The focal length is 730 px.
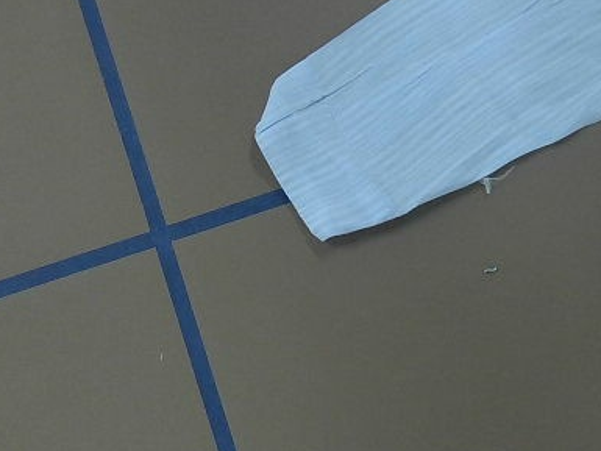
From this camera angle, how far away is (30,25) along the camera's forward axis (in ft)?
1.493

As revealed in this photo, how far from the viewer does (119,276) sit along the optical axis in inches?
16.98

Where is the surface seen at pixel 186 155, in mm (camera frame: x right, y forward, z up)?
(-68, 440, 42)

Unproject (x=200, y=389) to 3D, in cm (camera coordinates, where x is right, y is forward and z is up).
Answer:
(-5.8, 42.0, -9.5)

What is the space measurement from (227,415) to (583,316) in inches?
8.47

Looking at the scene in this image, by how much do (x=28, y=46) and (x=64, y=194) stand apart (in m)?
0.095

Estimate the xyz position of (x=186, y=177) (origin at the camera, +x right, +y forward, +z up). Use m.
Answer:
(-0.068, 0.438, 0.029)

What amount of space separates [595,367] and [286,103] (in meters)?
0.238

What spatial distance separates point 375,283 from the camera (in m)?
0.425

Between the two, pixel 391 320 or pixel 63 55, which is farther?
pixel 63 55

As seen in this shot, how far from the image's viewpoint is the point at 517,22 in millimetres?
440

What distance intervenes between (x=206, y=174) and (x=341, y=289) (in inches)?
4.16

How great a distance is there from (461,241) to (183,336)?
17.2 centimetres

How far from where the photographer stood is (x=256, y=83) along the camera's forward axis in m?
0.444

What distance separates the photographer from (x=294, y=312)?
42.4cm

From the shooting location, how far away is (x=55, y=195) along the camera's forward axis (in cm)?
43.9

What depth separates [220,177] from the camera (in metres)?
0.437

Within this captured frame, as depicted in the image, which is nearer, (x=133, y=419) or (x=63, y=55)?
(x=133, y=419)

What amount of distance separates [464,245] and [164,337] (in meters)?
0.184

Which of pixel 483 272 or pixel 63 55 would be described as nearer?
pixel 483 272

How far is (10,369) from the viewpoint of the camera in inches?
16.79
